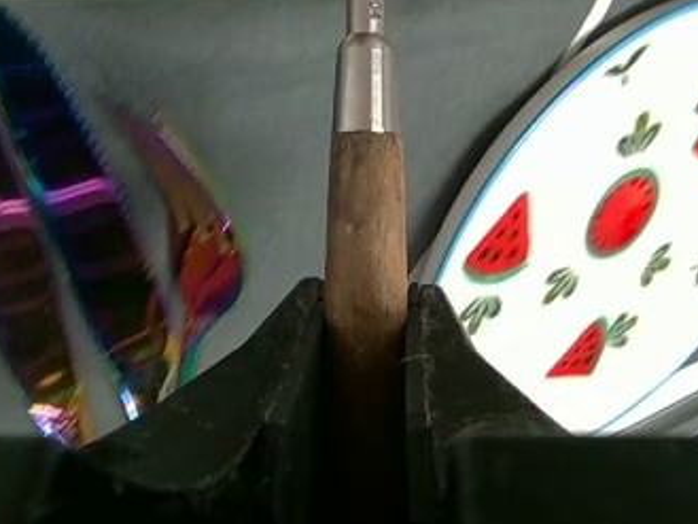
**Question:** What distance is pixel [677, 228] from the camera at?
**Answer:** 34.4 centimeters

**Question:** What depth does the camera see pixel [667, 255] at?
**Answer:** 35.1 centimeters

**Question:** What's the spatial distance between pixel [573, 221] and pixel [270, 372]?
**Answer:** 21.8 centimeters

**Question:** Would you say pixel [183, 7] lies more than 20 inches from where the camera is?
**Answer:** no

